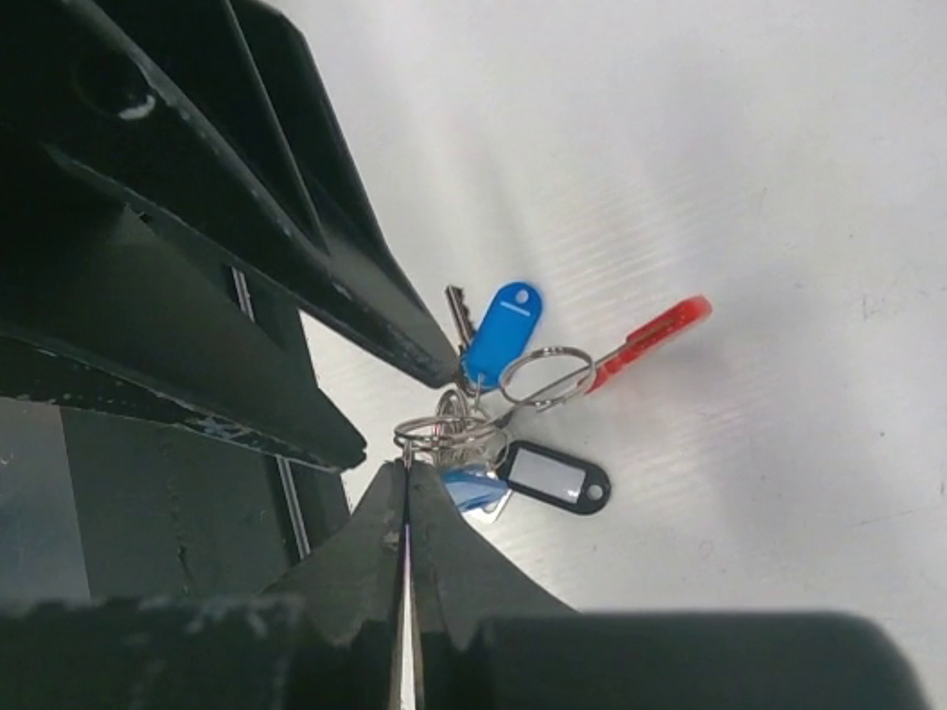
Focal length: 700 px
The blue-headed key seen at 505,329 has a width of 0.9 in.
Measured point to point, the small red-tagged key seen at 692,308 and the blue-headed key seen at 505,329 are 3.0 in apart.
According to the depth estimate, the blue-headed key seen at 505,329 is 12.0 in from the camera.
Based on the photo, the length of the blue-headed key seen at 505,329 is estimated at 1.9 in.
